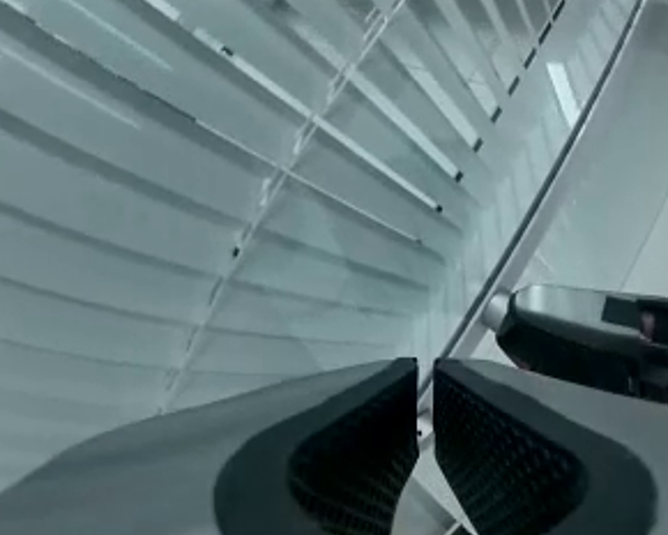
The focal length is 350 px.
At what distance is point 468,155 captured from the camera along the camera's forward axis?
187 mm

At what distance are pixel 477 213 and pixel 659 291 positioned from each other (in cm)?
119.6

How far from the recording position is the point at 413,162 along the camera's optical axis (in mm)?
167

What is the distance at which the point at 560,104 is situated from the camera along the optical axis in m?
0.19

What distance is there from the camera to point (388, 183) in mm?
165

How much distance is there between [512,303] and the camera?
0.20 m

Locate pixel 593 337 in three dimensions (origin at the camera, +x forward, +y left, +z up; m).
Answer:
(0.169, -0.147, -0.049)

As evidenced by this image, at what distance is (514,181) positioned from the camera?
0.682 ft

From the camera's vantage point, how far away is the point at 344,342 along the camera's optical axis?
21.1 centimetres

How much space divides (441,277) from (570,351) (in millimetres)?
98

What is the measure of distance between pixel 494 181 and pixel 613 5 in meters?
0.19

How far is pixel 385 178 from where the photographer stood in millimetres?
163

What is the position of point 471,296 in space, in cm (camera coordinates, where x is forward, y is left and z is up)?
(21.8, -8.8, -2.1)

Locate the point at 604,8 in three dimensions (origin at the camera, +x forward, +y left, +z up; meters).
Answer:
(0.166, -0.204, 0.200)

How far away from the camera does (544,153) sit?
7.85 inches

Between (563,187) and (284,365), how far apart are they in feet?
0.68

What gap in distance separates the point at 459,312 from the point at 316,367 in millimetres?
97

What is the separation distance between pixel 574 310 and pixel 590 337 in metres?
0.02
